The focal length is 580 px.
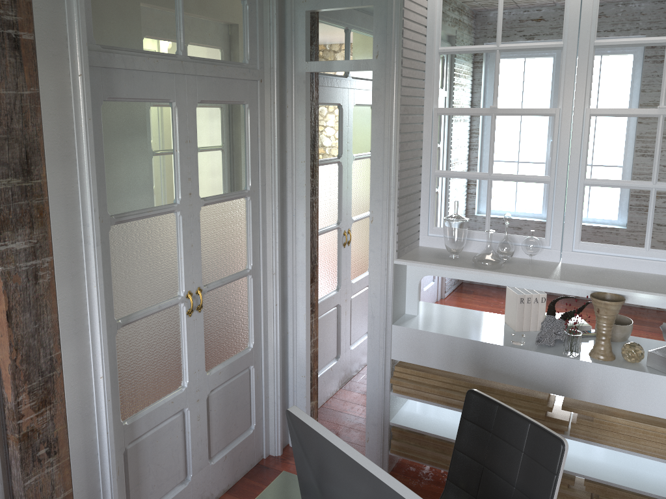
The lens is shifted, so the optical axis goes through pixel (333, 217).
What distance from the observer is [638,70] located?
258 cm

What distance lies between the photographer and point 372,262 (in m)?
2.95

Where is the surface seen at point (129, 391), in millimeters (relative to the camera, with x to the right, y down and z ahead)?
(-825, 706, 2331)

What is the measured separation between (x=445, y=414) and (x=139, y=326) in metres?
1.73

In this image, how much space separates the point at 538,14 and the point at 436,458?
2263 millimetres

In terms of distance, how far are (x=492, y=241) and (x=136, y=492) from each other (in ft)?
6.31

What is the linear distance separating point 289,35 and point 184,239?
1.20 m

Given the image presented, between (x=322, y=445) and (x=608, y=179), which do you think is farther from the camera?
(x=608, y=179)

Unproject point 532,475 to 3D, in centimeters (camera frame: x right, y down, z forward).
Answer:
(65, 85, 189)

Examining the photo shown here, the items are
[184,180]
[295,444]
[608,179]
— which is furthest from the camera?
[608,179]

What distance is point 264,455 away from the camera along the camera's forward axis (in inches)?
128

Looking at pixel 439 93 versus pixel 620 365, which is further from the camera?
pixel 439 93

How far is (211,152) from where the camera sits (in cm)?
265

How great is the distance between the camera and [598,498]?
2.62 m

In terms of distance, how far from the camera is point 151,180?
233cm

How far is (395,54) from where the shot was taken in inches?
107

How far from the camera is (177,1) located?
2368 mm

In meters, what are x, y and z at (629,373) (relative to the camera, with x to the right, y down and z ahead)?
(1.27, 0.67, 2.47)

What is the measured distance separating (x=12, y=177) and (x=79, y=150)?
247 millimetres

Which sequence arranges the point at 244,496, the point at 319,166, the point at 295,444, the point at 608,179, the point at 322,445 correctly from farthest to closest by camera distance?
the point at 319,166
the point at 244,496
the point at 608,179
the point at 295,444
the point at 322,445

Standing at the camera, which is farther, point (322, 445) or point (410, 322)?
point (410, 322)

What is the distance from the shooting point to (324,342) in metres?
3.82

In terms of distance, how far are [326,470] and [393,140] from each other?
1.80 metres
